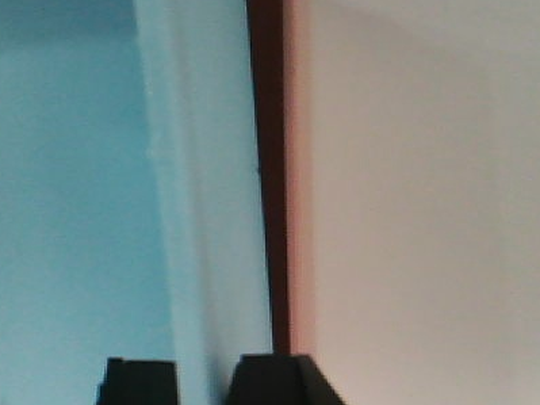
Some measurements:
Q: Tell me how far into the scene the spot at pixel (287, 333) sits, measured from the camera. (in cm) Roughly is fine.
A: Approximately 22cm.
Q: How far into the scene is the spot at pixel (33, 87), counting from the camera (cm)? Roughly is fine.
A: The camera is 20cm from the spot at pixel (33, 87).
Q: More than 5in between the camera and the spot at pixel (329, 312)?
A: Yes.
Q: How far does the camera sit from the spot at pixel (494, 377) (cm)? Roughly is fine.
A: Depth: 26cm.
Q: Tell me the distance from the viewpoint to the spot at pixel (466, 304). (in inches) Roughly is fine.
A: It's about 10in away.
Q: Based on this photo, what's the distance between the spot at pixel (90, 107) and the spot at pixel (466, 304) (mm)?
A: Roughly 160mm in a straight line.
